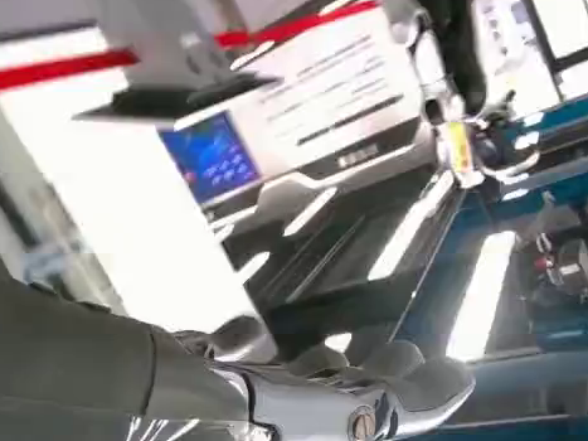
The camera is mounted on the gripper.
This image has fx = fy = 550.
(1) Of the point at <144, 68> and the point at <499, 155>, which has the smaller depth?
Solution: the point at <144, 68>
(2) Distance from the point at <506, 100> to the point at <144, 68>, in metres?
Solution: 1.24 m
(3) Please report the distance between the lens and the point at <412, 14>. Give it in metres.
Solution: 1.68 m
